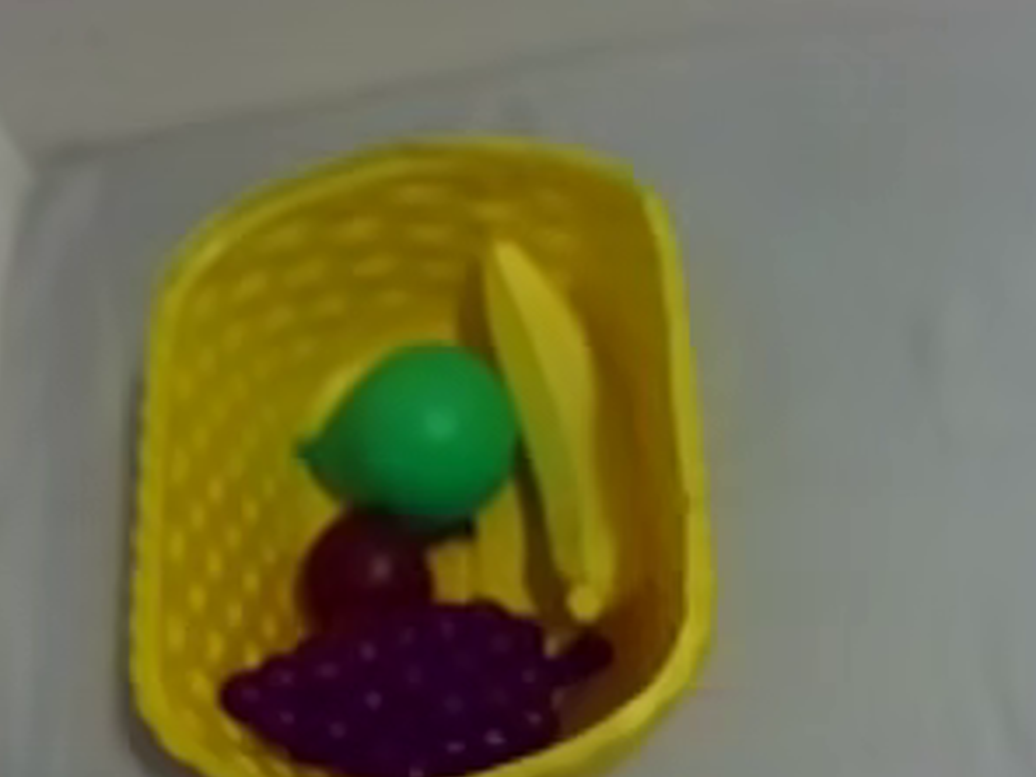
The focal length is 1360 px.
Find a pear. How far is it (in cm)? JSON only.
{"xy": [414, 435], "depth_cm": 48.9}
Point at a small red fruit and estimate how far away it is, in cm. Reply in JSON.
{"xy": [372, 565], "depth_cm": 49.2}
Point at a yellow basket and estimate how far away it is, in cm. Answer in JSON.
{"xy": [173, 470], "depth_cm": 46.7}
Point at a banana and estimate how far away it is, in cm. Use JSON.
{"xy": [554, 435], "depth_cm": 50.0}
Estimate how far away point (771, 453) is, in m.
0.54
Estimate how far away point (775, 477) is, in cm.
53.8
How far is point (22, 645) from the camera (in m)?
0.55
